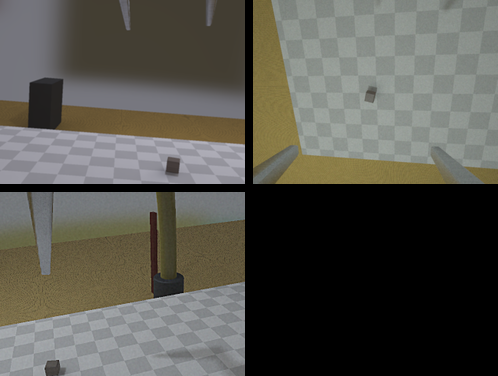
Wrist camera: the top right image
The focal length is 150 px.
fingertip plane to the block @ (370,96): 20.5 centimeters
